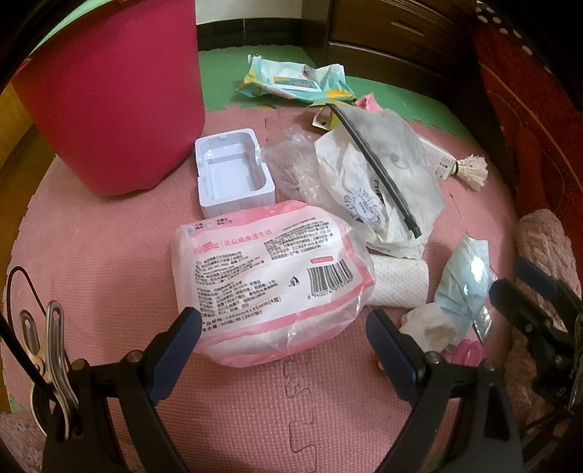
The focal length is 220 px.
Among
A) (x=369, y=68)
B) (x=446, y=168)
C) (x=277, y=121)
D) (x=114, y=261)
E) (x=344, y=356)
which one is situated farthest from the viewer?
(x=369, y=68)

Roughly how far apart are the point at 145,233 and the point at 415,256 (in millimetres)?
284

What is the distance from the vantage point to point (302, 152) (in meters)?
0.208

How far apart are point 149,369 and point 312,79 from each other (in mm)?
494

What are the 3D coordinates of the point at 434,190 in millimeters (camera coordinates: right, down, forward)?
(157, -60, 186)

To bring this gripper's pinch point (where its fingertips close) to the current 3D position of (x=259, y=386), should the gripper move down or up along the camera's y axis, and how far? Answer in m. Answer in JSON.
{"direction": "down", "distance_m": 0.080}

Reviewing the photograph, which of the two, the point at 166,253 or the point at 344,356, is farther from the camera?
the point at 166,253

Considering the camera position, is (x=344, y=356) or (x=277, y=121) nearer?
(x=344, y=356)

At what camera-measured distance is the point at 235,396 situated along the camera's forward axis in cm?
15.3

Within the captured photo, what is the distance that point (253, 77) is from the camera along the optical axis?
0.294 m

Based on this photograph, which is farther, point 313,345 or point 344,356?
point 344,356

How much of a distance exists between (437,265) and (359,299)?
0.145 metres

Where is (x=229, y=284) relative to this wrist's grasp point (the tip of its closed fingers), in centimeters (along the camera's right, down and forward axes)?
(-3.4, -1.1, 1.3)

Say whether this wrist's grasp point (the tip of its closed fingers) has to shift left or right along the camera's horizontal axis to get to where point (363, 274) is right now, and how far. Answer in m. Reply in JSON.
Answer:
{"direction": "right", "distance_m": 0.057}

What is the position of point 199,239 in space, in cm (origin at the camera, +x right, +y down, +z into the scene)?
(-6.4, -0.7, 16.5)

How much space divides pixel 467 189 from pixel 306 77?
37.7 cm

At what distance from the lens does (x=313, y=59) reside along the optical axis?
465mm

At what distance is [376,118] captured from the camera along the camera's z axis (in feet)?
0.651

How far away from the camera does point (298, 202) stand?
19.7 cm

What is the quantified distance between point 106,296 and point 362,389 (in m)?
0.269

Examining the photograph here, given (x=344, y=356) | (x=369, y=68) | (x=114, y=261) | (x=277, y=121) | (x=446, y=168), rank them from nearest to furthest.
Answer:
(x=344, y=356)
(x=114, y=261)
(x=446, y=168)
(x=277, y=121)
(x=369, y=68)

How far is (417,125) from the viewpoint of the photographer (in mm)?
344

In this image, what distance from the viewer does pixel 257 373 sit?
0.537 ft

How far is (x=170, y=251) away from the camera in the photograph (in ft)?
0.675

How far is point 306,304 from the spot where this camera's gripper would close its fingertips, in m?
0.017

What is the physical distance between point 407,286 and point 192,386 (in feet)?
0.687

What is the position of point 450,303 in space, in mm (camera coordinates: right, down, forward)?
(169, 56, 172)
